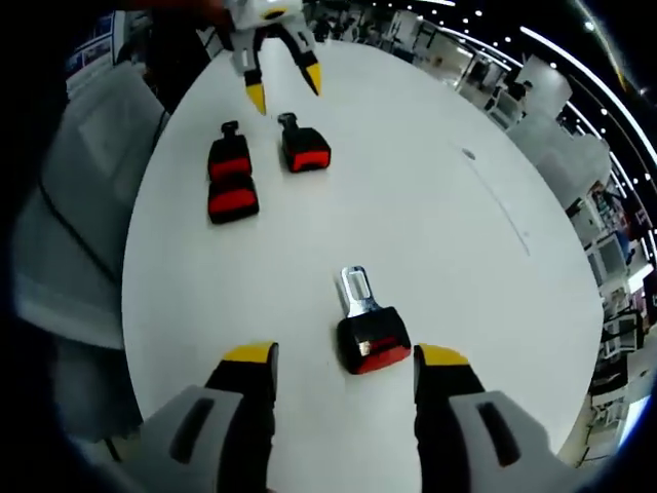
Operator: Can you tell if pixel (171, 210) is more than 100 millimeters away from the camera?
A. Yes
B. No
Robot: A
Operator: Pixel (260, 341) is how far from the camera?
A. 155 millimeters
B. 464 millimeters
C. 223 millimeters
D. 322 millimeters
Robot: A
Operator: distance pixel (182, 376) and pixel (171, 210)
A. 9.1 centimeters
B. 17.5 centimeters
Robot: B
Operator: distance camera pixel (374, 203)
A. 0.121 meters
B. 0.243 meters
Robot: B
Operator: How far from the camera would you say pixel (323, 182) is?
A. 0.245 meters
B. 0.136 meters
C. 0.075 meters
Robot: A
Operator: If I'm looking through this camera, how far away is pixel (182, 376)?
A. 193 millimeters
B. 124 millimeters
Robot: B
